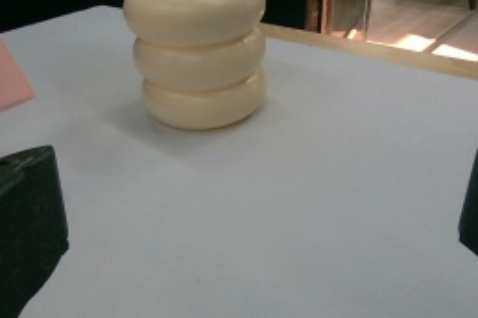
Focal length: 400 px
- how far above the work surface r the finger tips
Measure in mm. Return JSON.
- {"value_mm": 85}
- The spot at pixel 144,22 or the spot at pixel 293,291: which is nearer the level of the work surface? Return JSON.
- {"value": "spot at pixel 293,291"}
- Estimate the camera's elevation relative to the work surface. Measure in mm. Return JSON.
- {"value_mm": 156}
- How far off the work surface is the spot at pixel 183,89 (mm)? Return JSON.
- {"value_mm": 35}
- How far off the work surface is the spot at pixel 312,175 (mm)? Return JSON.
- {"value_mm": 0}
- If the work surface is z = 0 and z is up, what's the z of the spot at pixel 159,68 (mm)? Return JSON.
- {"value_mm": 51}
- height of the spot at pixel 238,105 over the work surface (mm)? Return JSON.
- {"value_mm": 18}
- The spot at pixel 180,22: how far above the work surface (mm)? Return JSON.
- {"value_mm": 83}
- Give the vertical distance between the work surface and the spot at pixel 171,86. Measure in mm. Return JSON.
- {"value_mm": 37}
